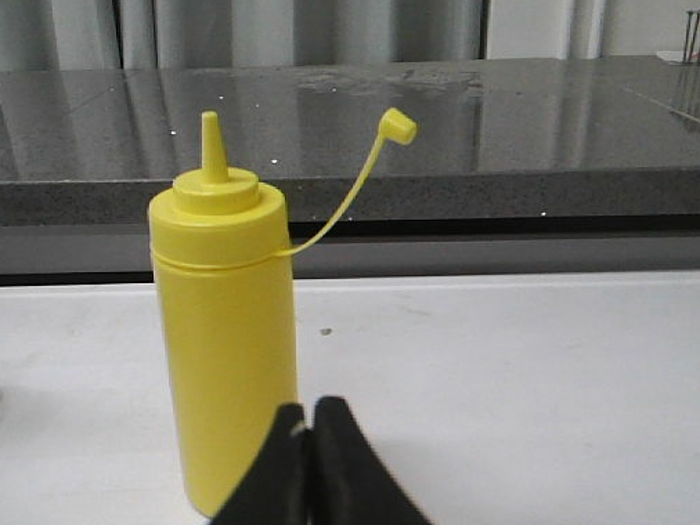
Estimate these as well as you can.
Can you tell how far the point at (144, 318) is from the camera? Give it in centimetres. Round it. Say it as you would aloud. fifty-four centimetres
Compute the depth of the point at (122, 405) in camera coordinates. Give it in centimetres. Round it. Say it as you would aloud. forty-three centimetres
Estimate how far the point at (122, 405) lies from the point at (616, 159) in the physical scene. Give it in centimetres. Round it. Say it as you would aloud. forty-four centimetres
